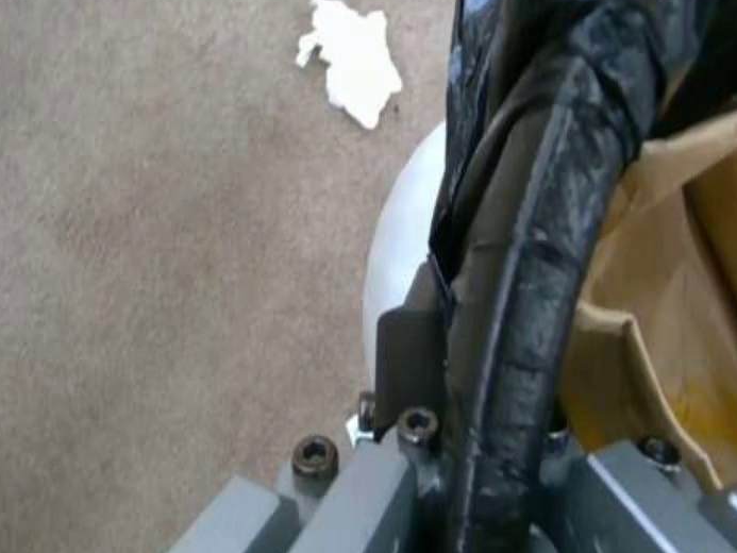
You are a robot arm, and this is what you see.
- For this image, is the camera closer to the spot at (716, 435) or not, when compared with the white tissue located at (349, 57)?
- yep
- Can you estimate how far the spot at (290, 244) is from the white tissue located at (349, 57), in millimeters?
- approx. 161mm
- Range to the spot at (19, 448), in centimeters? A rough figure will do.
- approx. 37cm
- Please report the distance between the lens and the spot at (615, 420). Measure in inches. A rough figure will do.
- approx. 5in
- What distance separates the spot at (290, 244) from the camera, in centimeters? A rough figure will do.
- approx. 48cm
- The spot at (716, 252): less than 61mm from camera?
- nope
